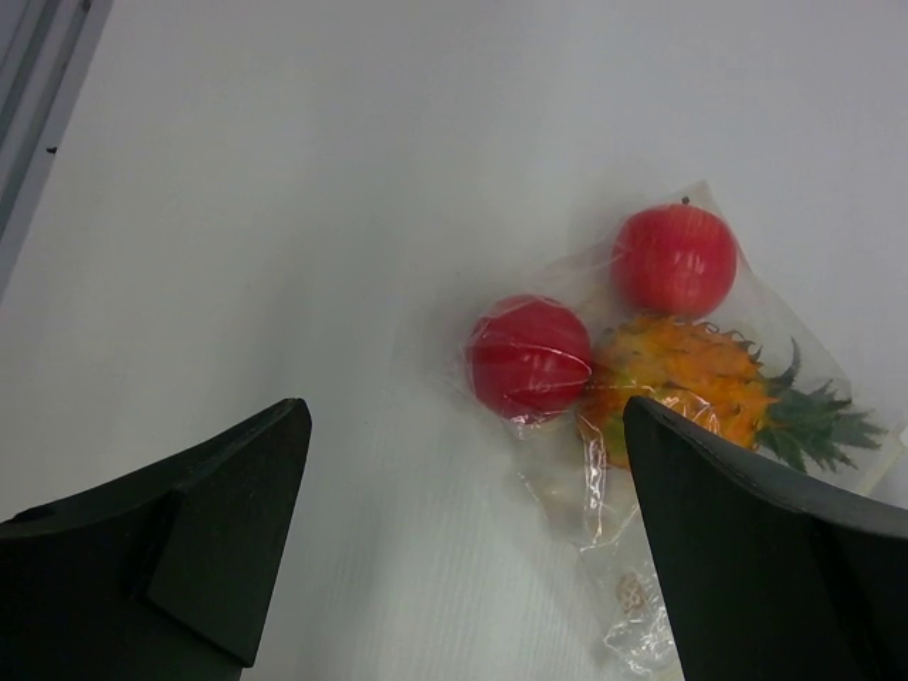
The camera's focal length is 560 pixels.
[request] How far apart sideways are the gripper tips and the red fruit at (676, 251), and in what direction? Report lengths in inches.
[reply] Right 5.1 inches
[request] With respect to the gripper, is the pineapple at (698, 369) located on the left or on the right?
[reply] Right
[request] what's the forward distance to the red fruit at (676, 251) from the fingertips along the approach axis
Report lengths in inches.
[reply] 7.2 inches
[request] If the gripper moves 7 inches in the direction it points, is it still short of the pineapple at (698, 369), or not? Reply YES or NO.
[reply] NO
